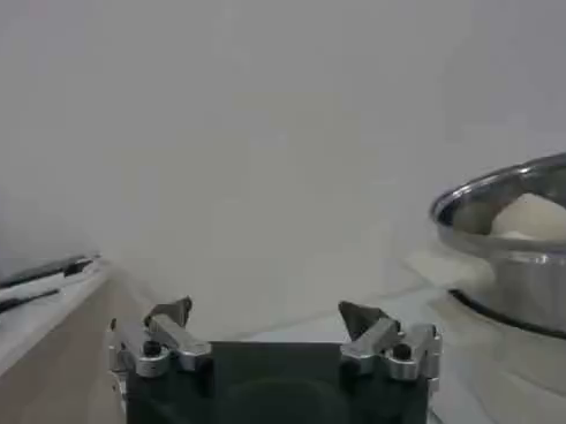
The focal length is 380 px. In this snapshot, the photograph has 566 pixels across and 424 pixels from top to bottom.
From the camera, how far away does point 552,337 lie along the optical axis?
0.959 feet

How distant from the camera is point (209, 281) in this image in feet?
2.33

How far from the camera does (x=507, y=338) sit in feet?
1.08

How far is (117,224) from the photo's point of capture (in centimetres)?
68.5

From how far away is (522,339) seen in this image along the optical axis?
0.32 meters

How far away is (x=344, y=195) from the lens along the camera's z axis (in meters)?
0.68

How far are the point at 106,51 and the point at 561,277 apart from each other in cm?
67.9

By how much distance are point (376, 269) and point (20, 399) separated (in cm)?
78.7

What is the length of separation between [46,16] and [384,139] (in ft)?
2.00

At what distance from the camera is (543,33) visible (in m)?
0.63

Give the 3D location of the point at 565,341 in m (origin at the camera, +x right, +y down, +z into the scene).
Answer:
(0.198, 0.092, 0.287)

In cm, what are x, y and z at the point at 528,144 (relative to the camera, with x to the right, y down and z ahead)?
(40.5, -11.2, 66.8)

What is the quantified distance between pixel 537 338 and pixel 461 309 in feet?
0.23

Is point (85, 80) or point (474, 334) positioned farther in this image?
point (85, 80)

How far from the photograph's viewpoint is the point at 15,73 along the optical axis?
0.62m

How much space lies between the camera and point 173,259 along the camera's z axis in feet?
2.30

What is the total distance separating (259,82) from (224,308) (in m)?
0.42

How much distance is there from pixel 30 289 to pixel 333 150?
0.57m

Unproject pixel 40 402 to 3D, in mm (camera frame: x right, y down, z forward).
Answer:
(-515, 407, 758)

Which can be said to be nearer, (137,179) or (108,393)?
(137,179)

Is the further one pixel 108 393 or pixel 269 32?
pixel 108 393

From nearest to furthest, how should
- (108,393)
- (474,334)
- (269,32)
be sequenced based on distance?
1. (474,334)
2. (269,32)
3. (108,393)

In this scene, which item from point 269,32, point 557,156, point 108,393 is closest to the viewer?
point 557,156
